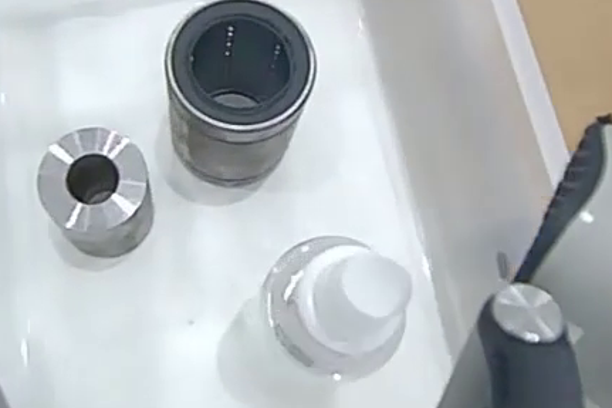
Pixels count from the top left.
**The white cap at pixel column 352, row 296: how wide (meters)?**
0.025

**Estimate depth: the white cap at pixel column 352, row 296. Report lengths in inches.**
5.7

